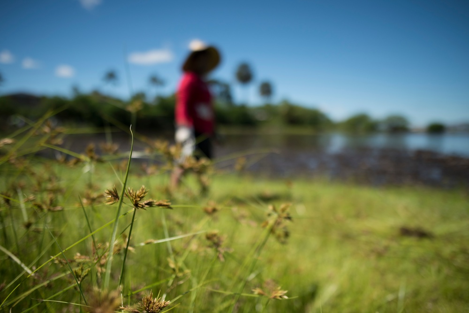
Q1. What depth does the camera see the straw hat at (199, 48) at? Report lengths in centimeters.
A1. 268.4 centimeters, roughly.

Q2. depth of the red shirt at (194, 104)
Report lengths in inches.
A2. Approximately 102.5 inches.

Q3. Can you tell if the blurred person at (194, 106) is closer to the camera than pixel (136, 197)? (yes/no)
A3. No.

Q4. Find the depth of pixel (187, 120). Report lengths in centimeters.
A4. It's roughly 253.7 centimeters from the lens.

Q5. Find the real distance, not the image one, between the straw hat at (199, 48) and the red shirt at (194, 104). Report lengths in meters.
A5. 0.631 meters or so.

